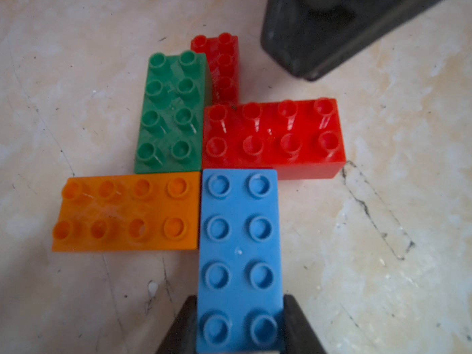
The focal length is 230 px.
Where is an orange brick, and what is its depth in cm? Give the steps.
Location: (119, 212)
Edge pixels: (125, 176), (127, 250)
Apparent size = √((127 - 125)² + (250 - 176)²) = 74 px
Actual size ≈ 2.9 cm
Depth = focal length · actual size / apparent size = 230 · 2.9 / 74 = 9.0 cm
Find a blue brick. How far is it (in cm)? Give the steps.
Location: (240, 324)
Edge pixels: (200, 261), (280, 260)
Apparent size = √((280 - 200)² + (261 - 260)²) = 80 px
Actual size ≈ 3.0 cm
Depth = focal length · actual size / apparent size = 230 · 3.0 / 80 = 8.6 cm
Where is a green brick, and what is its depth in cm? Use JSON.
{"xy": [178, 96], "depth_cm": 11.1}
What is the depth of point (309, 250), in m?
0.123
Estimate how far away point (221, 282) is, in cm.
8.3
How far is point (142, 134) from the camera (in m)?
0.107
